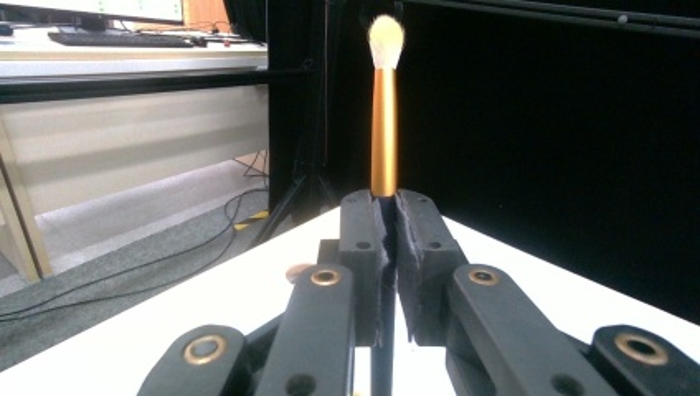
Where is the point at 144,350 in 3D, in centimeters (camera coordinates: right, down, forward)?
(-18.5, 13.9, 32.0)

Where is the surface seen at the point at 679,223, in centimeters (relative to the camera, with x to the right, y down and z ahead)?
(82.9, 6.6, 89.1)

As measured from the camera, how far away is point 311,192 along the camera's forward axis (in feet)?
4.941

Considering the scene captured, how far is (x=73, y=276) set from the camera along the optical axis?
4.025 ft

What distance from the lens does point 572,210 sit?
3.324 feet

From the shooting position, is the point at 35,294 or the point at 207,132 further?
the point at 207,132

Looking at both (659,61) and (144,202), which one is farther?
(144,202)

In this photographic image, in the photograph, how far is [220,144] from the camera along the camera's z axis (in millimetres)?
1562

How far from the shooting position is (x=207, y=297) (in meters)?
0.386

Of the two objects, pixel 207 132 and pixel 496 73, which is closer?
pixel 496 73

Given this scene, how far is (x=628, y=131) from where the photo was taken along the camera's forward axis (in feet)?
2.914

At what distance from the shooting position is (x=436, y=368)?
321 mm

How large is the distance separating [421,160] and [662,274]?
73.4 centimetres

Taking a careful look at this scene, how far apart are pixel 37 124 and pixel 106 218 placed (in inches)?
20.06

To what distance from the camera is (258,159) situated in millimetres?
1992

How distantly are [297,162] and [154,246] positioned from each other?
67.0 centimetres

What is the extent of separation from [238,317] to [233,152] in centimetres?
138.3

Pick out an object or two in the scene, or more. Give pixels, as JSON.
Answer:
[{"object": "gold-handled makeup brush", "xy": [383, 124]}]
